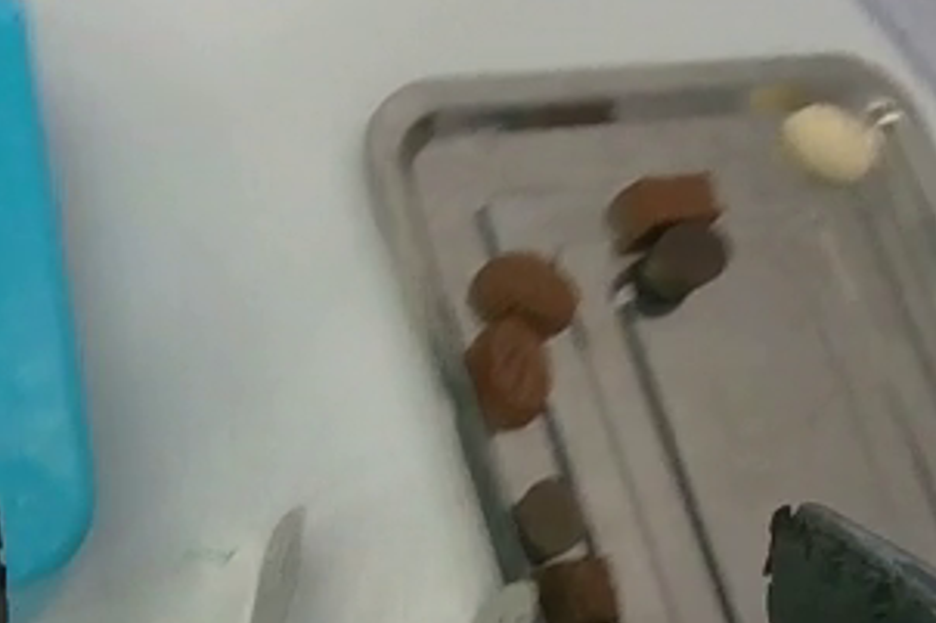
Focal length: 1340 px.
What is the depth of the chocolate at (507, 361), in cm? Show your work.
Physical span ≈ 3.4 cm
Edges: (496, 324), (525, 422)
Span in pixels = √((525 − 496)² + (422 − 324)²) = 102 px
Distance = focal length × physical span ÷ span in pixels = 1340 × 3.4 ÷ 102 = 44.7 cm
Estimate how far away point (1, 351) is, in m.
0.34
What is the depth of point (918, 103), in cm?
58.9
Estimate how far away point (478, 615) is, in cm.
42.2
